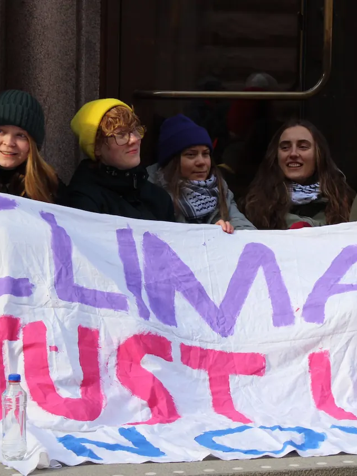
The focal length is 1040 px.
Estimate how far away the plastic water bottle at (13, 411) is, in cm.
354.9
